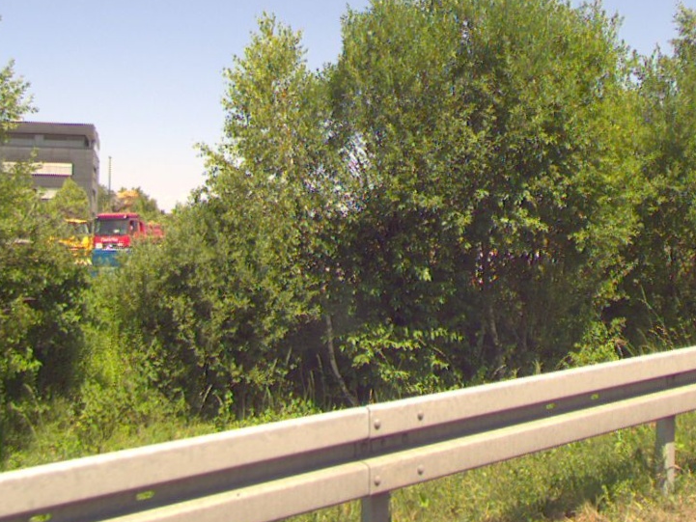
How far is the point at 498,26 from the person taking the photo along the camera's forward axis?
17750 mm

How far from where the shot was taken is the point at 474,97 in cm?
1764

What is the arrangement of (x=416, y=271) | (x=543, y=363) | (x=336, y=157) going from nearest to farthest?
(x=336, y=157)
(x=416, y=271)
(x=543, y=363)

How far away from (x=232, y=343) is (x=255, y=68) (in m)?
4.68

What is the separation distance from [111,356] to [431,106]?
22.5 feet

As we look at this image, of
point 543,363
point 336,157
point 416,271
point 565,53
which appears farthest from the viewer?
point 543,363

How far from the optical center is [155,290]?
56.0 ft

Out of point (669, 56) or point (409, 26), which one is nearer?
point (409, 26)

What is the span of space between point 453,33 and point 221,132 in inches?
181

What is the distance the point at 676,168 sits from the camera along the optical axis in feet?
70.9

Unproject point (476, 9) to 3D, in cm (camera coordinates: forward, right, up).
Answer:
(1732, 235, 443)

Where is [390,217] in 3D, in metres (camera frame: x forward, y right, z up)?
(17.01, 0.75, 0.74)

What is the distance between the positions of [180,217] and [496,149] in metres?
6.25

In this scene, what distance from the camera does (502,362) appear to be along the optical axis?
19475mm

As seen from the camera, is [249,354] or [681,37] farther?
[681,37]

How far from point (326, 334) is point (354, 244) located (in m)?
1.73

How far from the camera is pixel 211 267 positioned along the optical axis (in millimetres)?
15876

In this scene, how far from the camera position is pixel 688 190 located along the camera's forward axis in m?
21.8

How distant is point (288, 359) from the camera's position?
750 inches

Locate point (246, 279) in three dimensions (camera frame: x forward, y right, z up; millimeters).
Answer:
(16002, -1699, -291)

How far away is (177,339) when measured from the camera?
692 inches

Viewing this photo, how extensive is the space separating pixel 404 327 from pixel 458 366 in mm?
2164

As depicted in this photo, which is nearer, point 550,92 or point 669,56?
point 550,92
